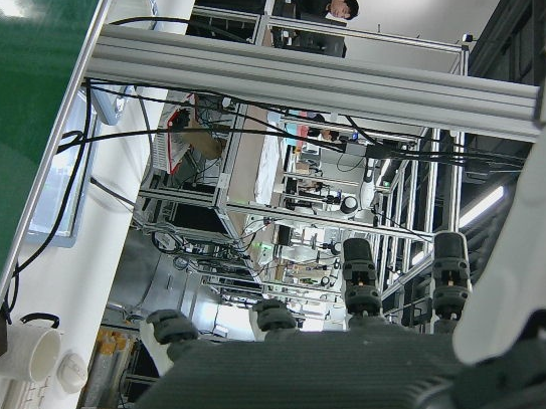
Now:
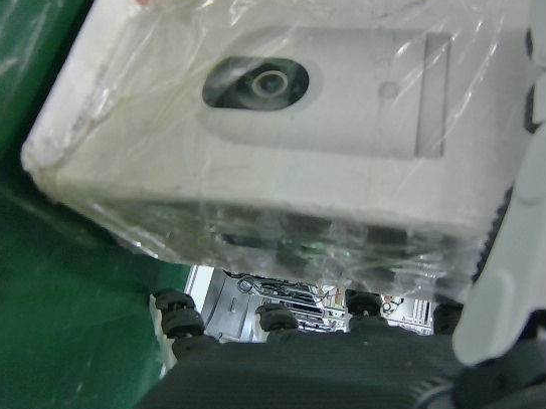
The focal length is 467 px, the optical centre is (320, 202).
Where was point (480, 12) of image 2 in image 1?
out of view
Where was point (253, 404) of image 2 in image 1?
on the gripper
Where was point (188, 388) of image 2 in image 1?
on the gripper
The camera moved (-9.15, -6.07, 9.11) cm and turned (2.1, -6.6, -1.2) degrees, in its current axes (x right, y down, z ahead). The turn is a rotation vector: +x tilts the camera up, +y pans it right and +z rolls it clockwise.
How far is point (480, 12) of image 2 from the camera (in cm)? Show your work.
In image 1: out of view, so can't triangulate
Depth: about 13.7 cm
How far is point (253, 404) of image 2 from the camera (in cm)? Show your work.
In image 1: it moves with the camera, so can't triangulate
Depth: about 9.2 cm
